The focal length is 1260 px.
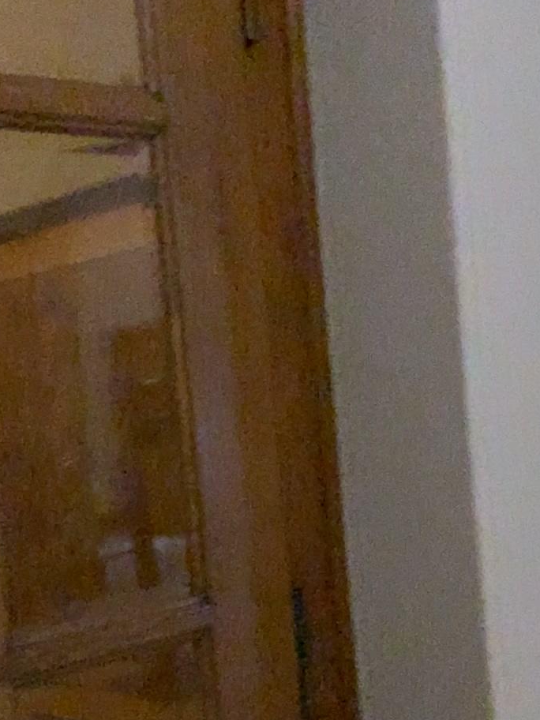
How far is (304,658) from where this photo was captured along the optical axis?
6.24 feet

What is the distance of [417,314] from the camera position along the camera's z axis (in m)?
1.84

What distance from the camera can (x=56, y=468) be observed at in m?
3.22

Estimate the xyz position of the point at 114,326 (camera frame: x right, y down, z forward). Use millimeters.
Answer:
(-375, -81, 3042)

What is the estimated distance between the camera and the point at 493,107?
6.23 ft

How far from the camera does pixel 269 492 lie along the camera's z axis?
1852 millimetres

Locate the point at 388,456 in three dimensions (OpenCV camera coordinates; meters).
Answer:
(0.17, 0.15, 1.89)

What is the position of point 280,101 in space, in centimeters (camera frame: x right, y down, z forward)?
(1, -39, 195)

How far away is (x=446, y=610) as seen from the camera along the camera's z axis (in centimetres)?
183

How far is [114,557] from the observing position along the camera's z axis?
3.08 m

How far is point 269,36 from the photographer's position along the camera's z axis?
1943mm

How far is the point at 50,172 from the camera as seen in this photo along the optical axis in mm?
3328
